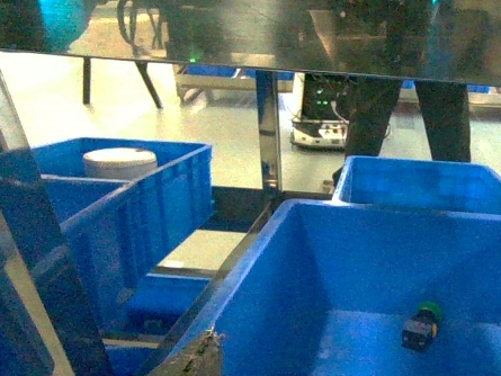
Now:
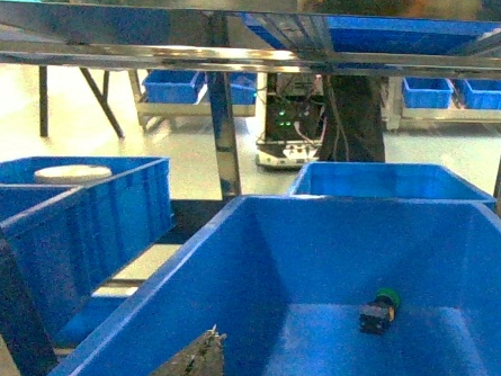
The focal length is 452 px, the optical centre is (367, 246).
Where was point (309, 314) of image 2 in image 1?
[351, 323]
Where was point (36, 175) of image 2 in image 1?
[85, 157]
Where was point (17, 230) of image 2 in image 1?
[75, 231]
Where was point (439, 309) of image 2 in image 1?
[483, 325]
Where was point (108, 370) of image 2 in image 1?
out of view
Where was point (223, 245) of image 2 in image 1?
[273, 258]
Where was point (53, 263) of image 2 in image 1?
[105, 260]
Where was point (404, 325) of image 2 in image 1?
[447, 342]
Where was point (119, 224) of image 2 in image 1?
[165, 215]
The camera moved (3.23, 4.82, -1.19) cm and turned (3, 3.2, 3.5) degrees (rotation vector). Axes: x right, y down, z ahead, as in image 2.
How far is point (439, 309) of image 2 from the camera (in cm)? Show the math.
In image 1: (483, 325)
Lens distortion: small
Without the rotation = (483, 325) rotated by (-3, -3.2, -3.5) degrees = (463, 342)
Disparity in y = 342 - 309 = 33 px
Pixels from centre = 342 - 246 = 96 px
Depth = (focal length · move down - pixels from centre · move ahead) / disparity = (452 · 4.82 - 96 · (-1.19)) / 33 = (2178.64 - (-114.24)) / 33 = 2292.88 / 33 = 69.5 cm
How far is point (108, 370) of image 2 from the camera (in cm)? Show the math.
In image 1: out of view, so can't triangulate
Depth by eye ≈ 27.9 cm
